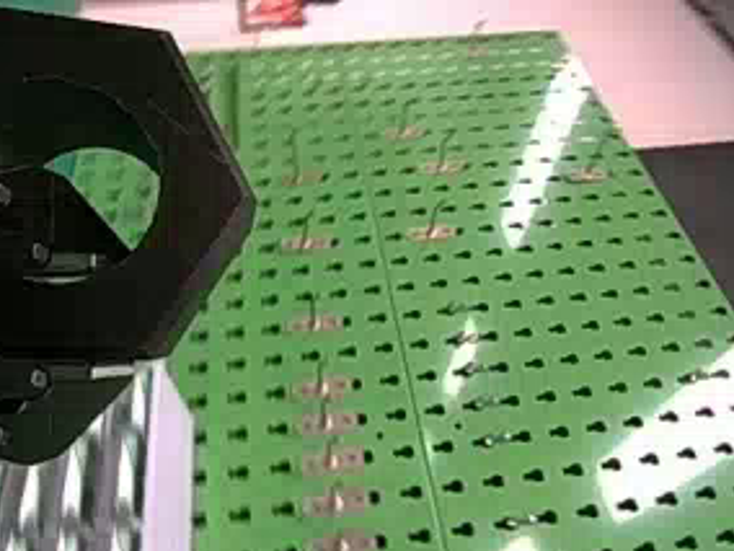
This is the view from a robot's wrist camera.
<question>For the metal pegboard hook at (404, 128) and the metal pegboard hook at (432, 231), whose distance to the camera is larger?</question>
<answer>The metal pegboard hook at (404, 128).</answer>
